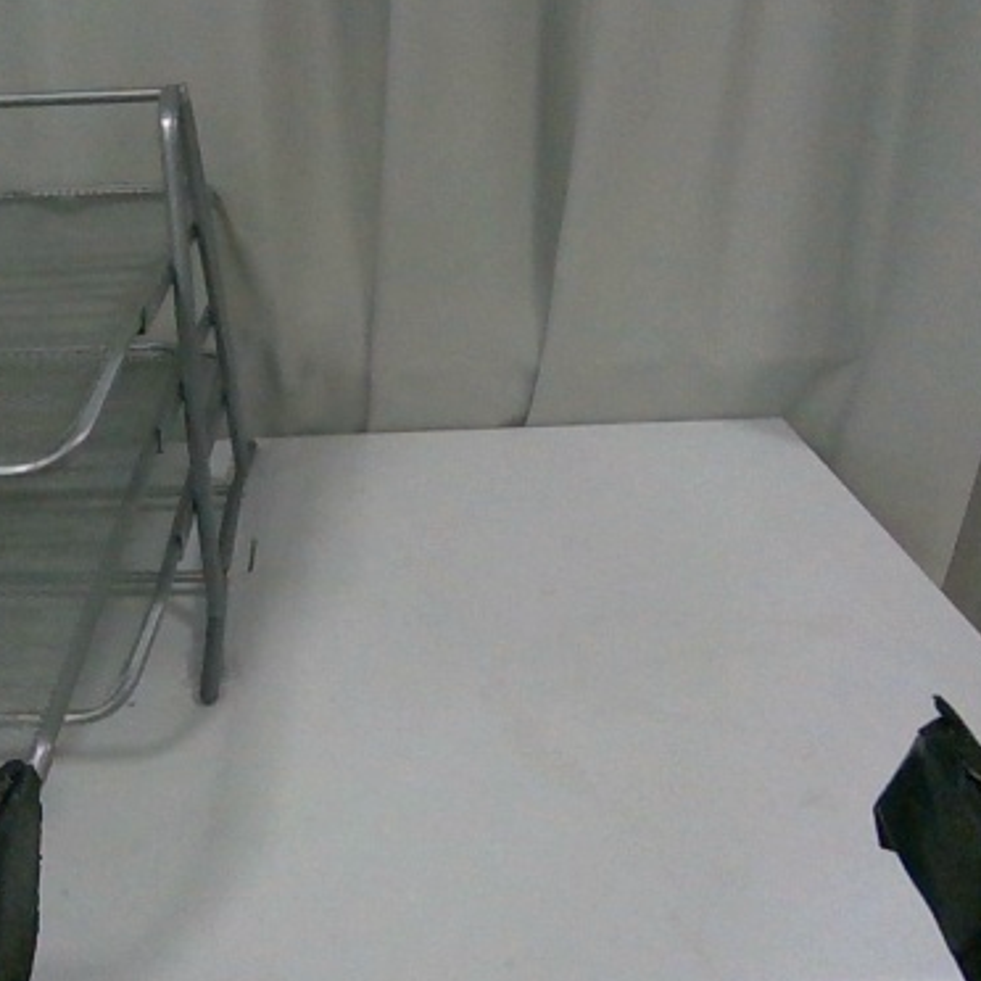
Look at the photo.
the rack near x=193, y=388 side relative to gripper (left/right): left
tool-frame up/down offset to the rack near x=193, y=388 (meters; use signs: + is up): -0.13
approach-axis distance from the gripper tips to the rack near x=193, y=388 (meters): 0.41
